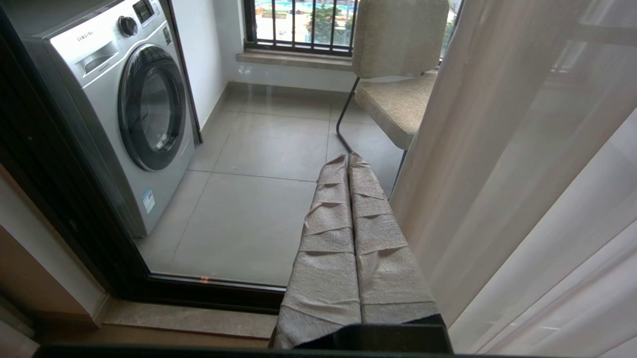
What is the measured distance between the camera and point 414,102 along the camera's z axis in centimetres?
154.1

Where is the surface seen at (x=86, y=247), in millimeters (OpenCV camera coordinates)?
(-707, 188, 974)

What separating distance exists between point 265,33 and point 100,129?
1.318 metres

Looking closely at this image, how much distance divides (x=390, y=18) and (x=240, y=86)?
1057 mm

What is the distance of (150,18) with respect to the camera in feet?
3.820

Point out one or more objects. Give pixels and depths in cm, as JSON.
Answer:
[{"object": "door sill", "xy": [189, 318], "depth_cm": 111.3}]

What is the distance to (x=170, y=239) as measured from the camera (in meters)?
1.368

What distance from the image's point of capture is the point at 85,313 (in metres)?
1.028

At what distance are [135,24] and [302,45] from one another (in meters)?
1.127

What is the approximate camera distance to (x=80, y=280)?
1.004 metres

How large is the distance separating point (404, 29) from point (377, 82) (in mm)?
281

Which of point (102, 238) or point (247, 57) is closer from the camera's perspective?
point (102, 238)

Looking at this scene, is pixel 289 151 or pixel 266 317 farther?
pixel 289 151

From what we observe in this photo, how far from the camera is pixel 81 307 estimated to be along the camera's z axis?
3.307 feet

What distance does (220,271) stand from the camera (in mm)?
1281

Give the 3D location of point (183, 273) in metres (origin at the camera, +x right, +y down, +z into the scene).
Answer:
(-0.536, 0.347, 1.267)

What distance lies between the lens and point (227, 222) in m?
1.446

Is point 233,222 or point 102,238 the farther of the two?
point 233,222
